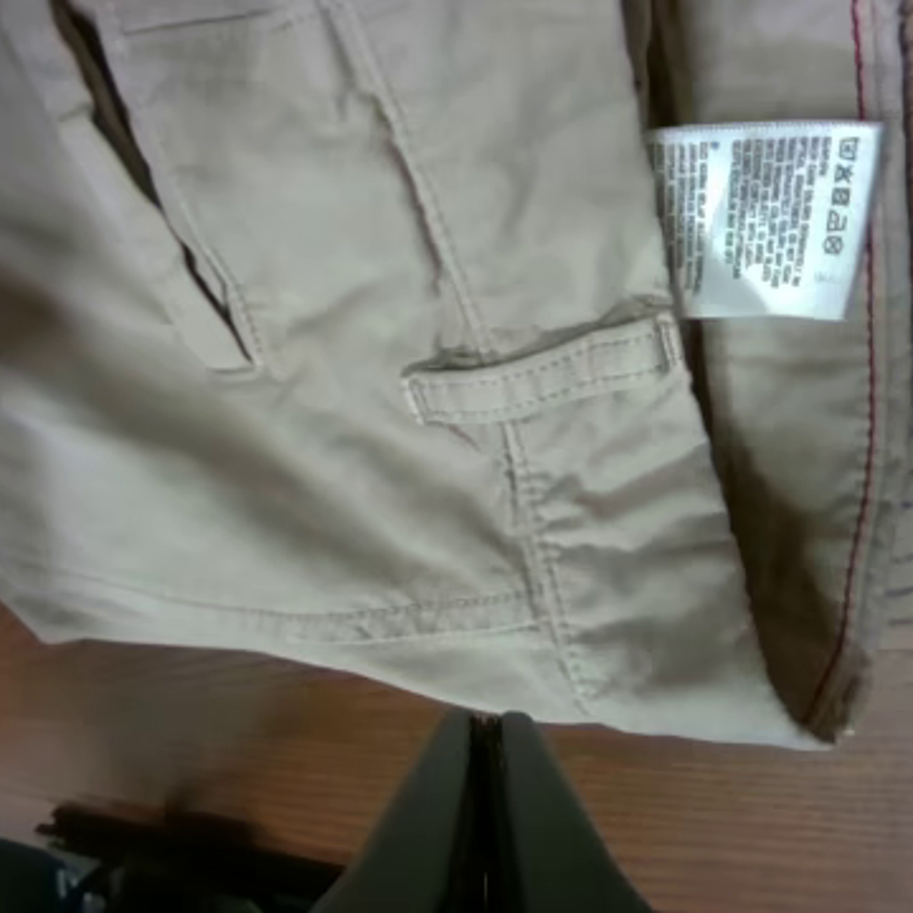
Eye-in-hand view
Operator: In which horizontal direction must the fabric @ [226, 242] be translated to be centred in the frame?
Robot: right
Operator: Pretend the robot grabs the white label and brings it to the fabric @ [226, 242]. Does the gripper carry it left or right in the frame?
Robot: left
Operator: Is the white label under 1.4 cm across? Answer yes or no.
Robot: no
